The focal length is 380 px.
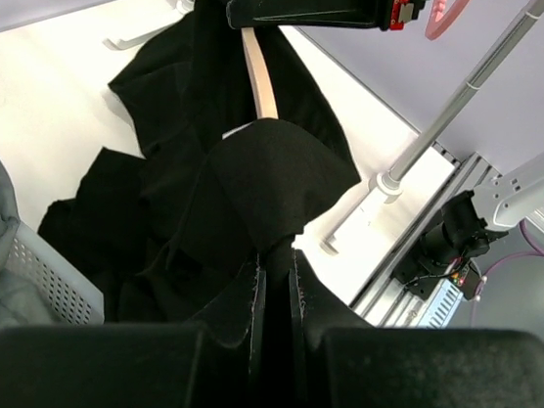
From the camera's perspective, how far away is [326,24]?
21.0 centimetres

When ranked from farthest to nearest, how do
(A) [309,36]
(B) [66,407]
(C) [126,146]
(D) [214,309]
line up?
1. (A) [309,36]
2. (C) [126,146]
3. (D) [214,309]
4. (B) [66,407]

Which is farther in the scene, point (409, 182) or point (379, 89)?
point (379, 89)

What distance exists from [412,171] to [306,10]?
609mm

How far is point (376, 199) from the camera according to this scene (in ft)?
2.175

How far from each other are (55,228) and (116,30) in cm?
39.0

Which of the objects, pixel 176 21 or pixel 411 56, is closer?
pixel 176 21

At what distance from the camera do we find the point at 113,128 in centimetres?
60.5

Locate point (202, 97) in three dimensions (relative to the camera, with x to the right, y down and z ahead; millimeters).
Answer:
(-43, -66, 236)

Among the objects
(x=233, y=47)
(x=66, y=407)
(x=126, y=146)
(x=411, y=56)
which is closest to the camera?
(x=66, y=407)

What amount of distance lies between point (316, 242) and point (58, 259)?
359 millimetres

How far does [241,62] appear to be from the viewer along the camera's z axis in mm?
227

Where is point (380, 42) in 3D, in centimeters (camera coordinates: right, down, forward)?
(24.4, -36.4, 85.0)

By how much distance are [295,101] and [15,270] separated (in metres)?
0.386

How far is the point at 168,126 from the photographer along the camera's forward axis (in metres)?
0.589

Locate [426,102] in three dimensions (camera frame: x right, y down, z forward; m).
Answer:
(0.352, -0.232, 0.855)

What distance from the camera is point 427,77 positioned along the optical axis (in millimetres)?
822

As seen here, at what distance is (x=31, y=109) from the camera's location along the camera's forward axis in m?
0.584

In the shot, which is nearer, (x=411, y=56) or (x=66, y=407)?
(x=66, y=407)

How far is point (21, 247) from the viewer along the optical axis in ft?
1.292

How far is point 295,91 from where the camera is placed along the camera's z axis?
211 millimetres

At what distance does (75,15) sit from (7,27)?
113 mm

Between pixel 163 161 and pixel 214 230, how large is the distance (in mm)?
405
